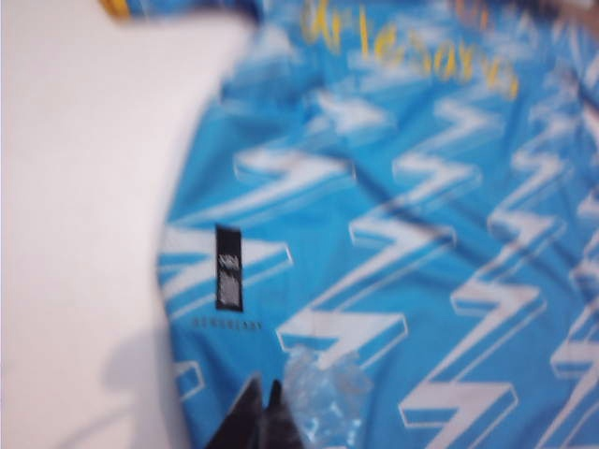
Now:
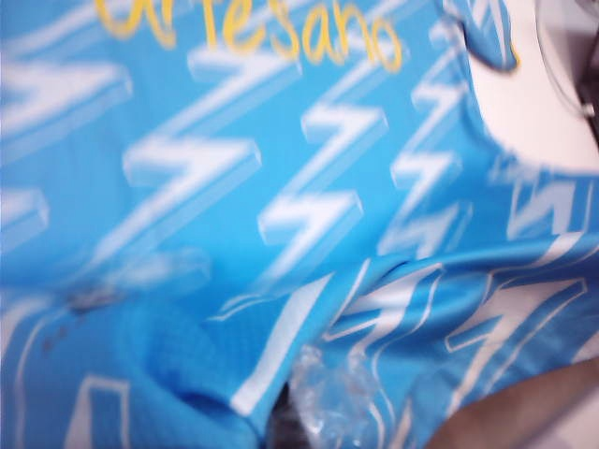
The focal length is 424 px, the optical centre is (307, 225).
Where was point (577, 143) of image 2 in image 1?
out of view
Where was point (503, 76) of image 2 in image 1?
out of view
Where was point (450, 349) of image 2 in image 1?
out of view
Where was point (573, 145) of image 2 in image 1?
out of view
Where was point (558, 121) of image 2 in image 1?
out of view
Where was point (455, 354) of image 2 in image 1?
out of view
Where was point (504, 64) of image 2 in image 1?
out of view
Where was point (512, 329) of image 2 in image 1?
out of view
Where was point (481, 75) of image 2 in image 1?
out of view
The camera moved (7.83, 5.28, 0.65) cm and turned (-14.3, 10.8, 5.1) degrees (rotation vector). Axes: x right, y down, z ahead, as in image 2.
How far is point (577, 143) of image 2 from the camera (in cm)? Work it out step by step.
In image 1: out of view, so can't triangulate
Depth by eye ≈ 57.9 cm
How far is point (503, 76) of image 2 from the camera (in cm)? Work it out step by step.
In image 1: out of view, so can't triangulate
Depth by eye ≈ 51.7 cm
